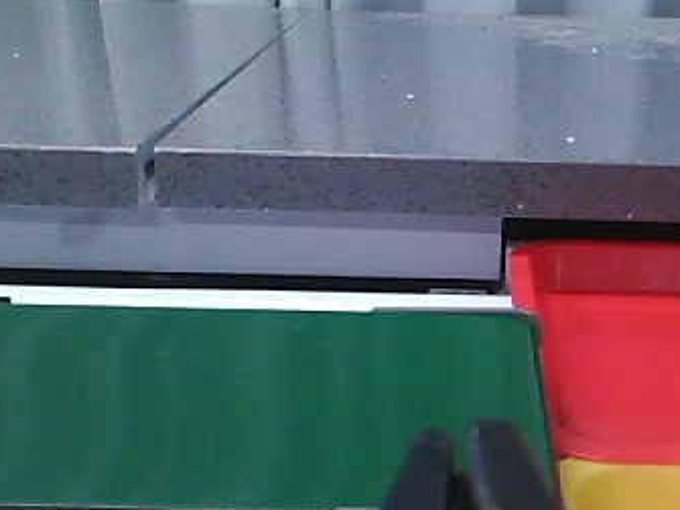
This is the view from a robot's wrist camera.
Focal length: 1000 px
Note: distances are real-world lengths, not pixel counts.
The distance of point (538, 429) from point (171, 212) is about 35.2 cm.
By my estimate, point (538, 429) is 37.4 cm from the camera.
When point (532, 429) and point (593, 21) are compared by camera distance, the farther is point (593, 21).
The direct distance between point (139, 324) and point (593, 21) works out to 82.6 cm.
